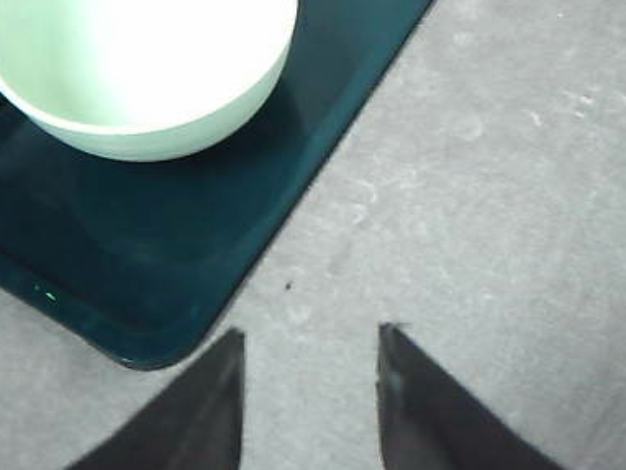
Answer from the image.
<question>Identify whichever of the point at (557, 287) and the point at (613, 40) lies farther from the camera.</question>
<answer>point at (613, 40)</answer>
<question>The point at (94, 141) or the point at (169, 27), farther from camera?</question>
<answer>point at (169, 27)</answer>
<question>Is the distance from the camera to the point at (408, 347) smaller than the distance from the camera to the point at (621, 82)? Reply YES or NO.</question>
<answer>YES</answer>
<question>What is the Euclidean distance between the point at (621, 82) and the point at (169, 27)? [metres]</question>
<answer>0.226</answer>
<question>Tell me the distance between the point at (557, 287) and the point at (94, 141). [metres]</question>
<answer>0.199</answer>
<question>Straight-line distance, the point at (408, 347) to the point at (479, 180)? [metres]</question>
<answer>0.232</answer>
